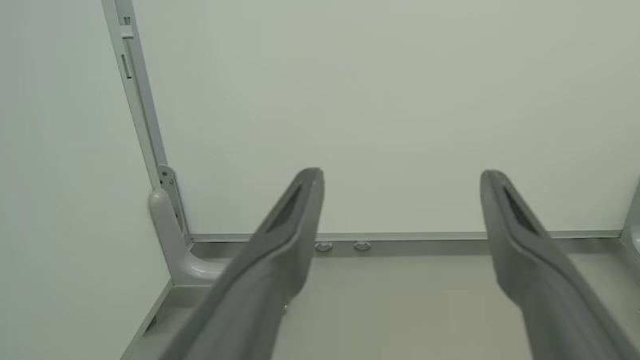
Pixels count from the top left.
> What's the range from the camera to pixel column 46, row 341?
464 millimetres
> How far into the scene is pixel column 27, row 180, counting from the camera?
432 millimetres
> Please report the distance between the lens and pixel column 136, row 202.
617 millimetres
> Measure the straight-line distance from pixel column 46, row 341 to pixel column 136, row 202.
208 millimetres
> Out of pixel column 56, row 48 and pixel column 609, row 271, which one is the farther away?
pixel column 609, row 271
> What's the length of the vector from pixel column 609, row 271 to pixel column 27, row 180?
950 millimetres
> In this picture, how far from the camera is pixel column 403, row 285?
766 millimetres
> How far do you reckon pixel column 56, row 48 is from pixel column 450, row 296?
692 millimetres
